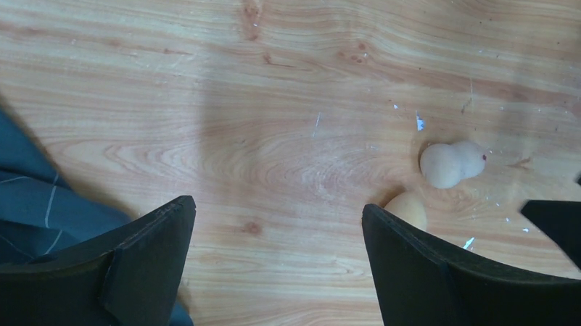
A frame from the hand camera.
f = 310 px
Along the tool's pointing axis, how far past the tip is the grey cloth located at column 9, row 198 in metres?
0.033
Identify whether the grey cloth located at column 9, row 198 is left or right of the gripper in the image.
left
